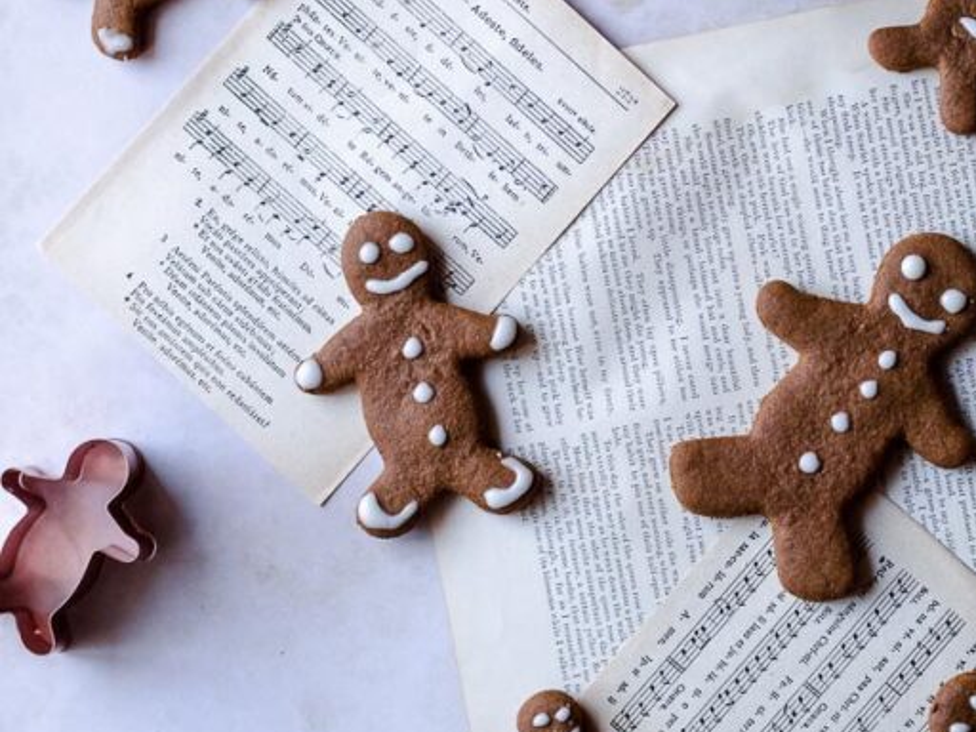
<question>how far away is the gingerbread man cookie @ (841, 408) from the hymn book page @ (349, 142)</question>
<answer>188 millimetres</answer>
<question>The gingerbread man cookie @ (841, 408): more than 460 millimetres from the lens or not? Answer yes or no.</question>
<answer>yes</answer>
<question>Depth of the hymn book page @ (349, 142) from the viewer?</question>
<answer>799 millimetres</answer>
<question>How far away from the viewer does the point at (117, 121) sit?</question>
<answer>808 millimetres</answer>
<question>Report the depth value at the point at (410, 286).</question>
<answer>790 millimetres</answer>
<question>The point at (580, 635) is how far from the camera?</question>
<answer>799 millimetres</answer>
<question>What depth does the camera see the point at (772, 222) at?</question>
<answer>796 millimetres</answer>
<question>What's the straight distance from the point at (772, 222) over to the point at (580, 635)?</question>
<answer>153 millimetres</answer>
